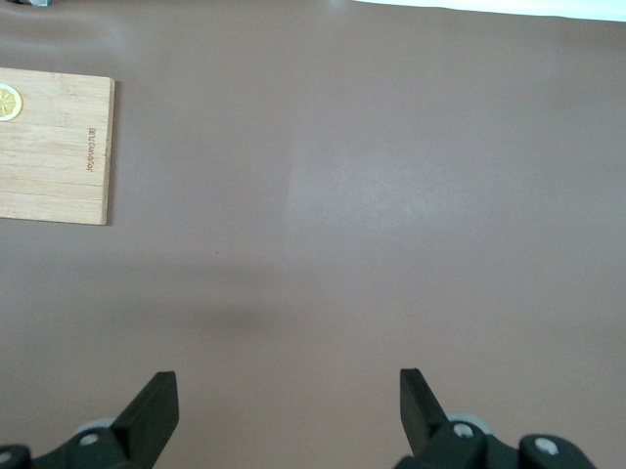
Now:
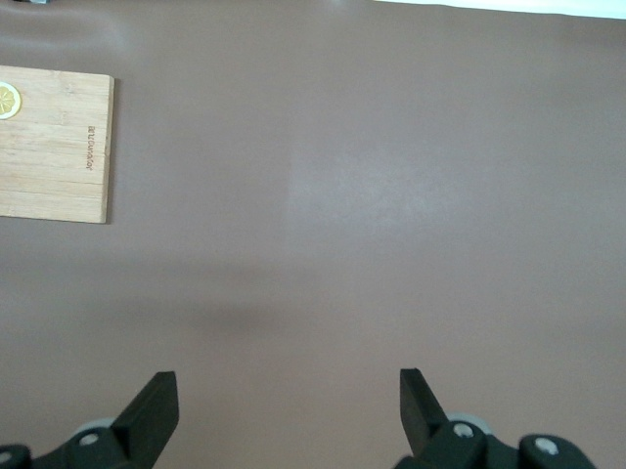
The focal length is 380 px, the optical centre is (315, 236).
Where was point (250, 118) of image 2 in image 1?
[250, 120]
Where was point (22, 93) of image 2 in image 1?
[23, 95]
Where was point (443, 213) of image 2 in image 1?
[443, 215]
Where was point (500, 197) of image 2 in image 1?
[499, 199]
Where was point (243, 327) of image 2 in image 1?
[243, 329]
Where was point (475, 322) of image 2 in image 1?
[475, 324]
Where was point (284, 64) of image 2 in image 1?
[284, 67]
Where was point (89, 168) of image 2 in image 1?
[90, 170]
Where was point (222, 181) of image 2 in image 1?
[222, 182]
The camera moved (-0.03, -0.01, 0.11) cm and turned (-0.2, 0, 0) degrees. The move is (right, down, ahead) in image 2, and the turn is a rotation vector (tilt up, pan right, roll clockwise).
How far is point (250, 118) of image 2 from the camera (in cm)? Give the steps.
In image 1: (250, 120)
Lens distortion: small
Corrected for the turn = (250, 120) rotated by (0.2, 0, 0) degrees = (250, 119)
Shift in y = 119 - 118 = 1 px, too small to triangulate
Estimated depth ~ 62.0 cm
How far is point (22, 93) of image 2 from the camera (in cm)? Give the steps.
In image 1: (23, 95)
Lens distortion: small
Corrected for the turn = (23, 95) rotated by (0.2, 0, 0) degrees = (23, 93)
Shift in x = 23 - 22 = 1 px, too small to triangulate
Estimated depth ~ 59.5 cm
